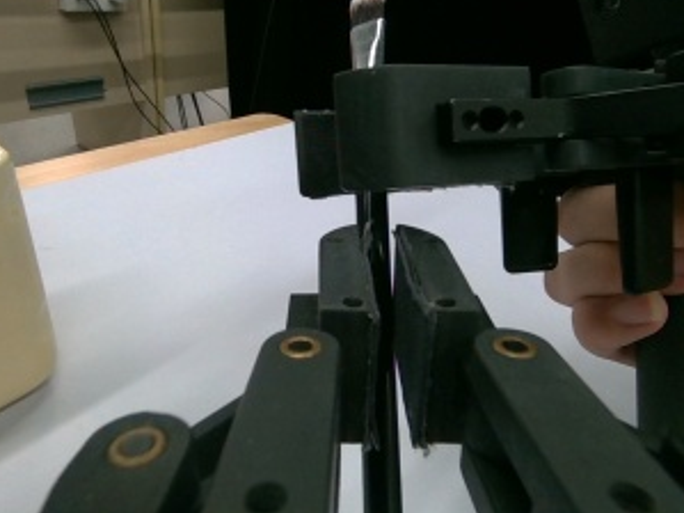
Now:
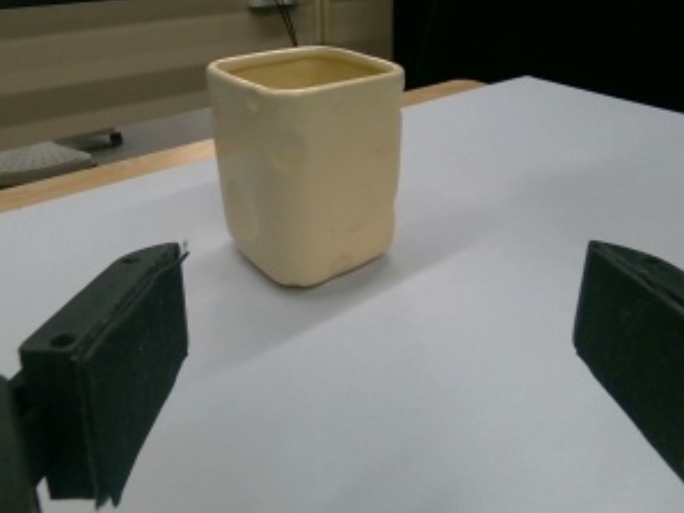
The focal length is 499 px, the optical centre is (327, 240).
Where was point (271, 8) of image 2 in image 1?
[86, 13]
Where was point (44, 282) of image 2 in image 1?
out of view
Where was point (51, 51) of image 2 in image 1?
out of view
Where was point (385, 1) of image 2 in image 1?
[217, 15]
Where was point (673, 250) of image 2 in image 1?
hidden
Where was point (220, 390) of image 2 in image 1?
out of view
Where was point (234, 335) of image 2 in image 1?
out of view
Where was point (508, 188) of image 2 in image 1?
[252, 266]
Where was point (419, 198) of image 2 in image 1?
[137, 284]
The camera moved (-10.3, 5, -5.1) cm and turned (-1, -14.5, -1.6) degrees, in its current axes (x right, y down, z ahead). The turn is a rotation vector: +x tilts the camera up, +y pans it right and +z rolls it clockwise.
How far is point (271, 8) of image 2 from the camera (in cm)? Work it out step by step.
Same point in image 1: (86, 13)
Lens distortion: small
With the camera's turn undone = (86, 13) rotated by (1, 14.5, 1.6) degrees = (232, 17)
Shift in x = 232 − 271 = -39 px
Pixels from centre = 232 − 327 = -95 px
Depth = (focal length × move right − pixels from centre × move ahead) ÷ shift = (499 × (-10.3) − (-95) × (-5.1)) ÷ (-39) = (-5139.7 − 484.5) ÷ (-39) = -5624.2 ÷ (-39) = 144.2 cm
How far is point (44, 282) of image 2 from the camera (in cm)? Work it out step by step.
Same point in image 1: out of view, so can't triangulate
Depth ≈ 28.2 cm
